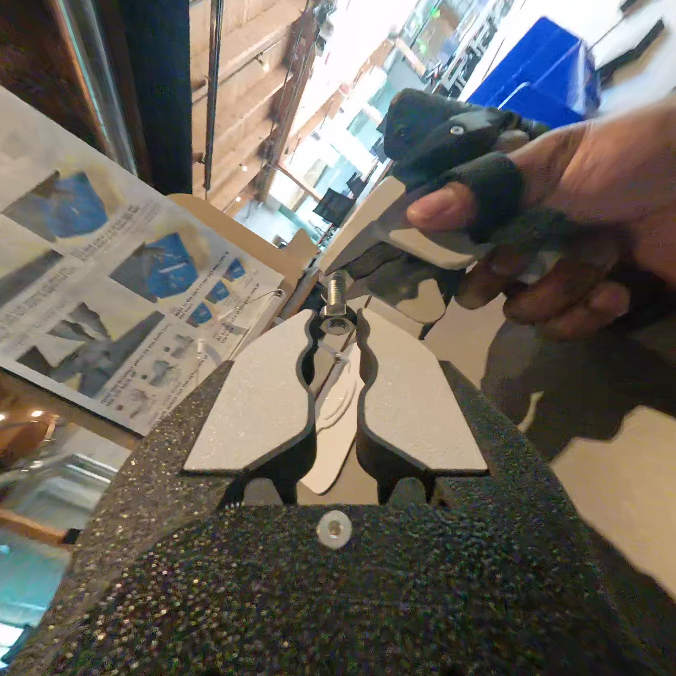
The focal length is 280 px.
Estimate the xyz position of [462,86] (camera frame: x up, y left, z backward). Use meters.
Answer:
(3.454, -1.709, -3.894)

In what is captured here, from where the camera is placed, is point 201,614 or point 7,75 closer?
point 201,614

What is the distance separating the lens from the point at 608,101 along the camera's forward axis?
0.301 meters

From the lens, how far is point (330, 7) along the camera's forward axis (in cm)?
461.5

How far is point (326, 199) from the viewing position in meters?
3.286

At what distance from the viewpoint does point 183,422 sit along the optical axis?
7.2 cm

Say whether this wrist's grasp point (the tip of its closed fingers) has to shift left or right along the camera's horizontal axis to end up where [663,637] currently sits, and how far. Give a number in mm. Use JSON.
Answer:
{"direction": "right", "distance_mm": 109}

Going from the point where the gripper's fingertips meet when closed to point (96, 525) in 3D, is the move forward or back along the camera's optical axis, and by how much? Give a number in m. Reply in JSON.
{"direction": "back", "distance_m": 0.090}

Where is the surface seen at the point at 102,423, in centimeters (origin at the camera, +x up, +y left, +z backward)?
(-10.0, 27.7, -33.4)

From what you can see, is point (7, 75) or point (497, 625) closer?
point (497, 625)

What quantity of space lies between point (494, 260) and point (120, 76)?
3.660 m

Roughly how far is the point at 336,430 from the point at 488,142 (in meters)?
0.320

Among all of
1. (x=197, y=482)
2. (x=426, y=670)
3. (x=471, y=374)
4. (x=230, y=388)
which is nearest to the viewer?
(x=426, y=670)

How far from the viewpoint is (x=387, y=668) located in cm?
3.6

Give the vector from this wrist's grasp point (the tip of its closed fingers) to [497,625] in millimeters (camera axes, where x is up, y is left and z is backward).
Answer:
(-51, -23, 103)

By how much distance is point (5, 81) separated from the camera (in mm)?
1938

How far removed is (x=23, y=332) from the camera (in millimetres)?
323

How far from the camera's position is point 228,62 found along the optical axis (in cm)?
391.5

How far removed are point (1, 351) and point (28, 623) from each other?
706.0 centimetres

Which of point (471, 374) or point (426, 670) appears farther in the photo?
point (471, 374)

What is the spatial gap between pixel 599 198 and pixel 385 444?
13.7 centimetres

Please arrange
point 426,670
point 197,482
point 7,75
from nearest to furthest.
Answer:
point 426,670 < point 197,482 < point 7,75

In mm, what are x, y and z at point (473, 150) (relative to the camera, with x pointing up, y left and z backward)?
(93, -67, -140)

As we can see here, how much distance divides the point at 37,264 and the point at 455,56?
4958 millimetres

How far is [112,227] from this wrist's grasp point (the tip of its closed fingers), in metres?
0.411

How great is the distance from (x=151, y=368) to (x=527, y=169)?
41.5cm

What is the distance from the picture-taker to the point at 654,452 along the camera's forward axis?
0.121m
